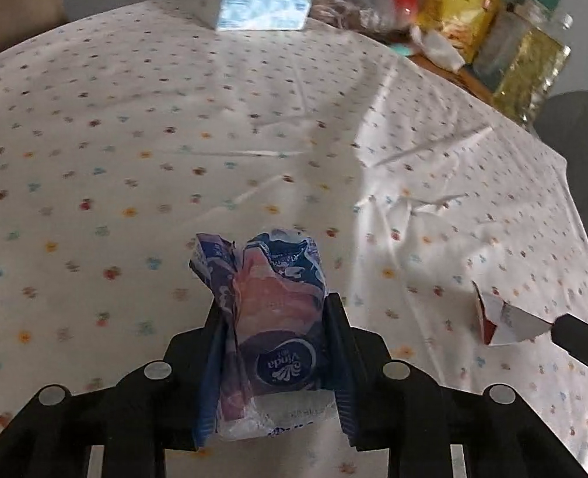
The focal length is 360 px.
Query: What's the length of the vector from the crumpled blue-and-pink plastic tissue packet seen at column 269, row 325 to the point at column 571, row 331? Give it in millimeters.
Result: Straight line: 176 millimeters.
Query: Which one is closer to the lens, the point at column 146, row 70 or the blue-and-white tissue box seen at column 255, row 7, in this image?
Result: The point at column 146, row 70 is nearer the lens.
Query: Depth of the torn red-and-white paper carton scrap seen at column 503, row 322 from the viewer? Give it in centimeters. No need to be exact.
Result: It's 21 centimeters away.
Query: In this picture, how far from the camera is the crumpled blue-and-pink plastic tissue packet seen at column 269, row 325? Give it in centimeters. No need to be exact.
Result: It's 10 centimeters away.
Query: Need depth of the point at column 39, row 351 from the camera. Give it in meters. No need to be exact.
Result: I'd say 0.12 meters.
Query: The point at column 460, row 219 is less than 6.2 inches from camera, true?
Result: no
